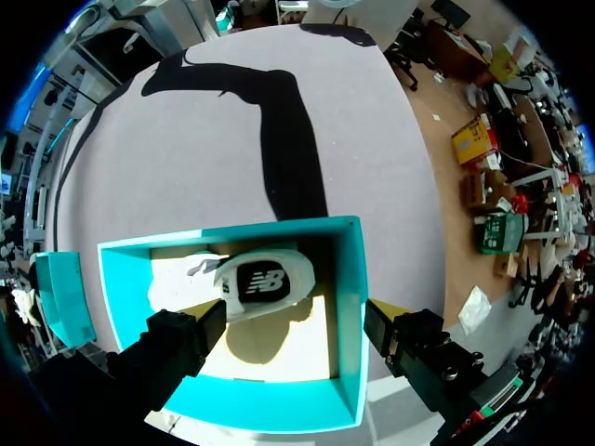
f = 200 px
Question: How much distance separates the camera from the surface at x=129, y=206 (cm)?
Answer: 33.5

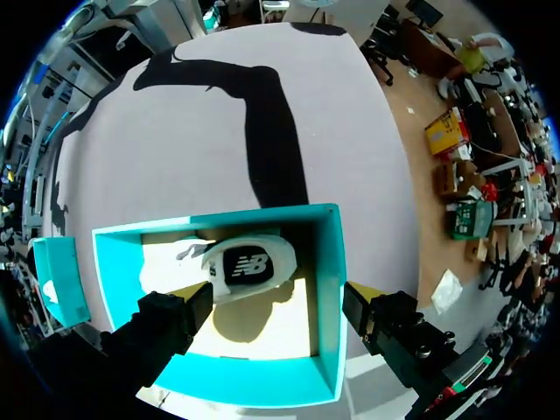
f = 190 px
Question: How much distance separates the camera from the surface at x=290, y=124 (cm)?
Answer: 33.5

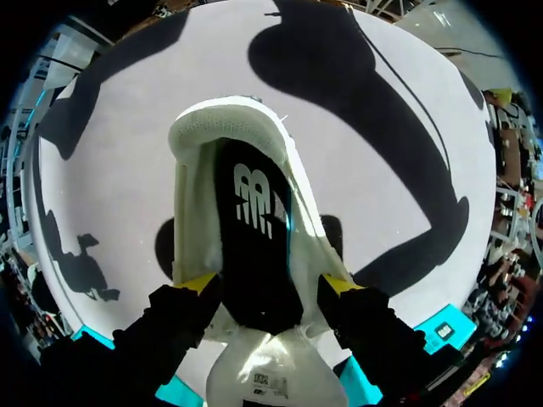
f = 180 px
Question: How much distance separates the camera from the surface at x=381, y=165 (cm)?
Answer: 17.6

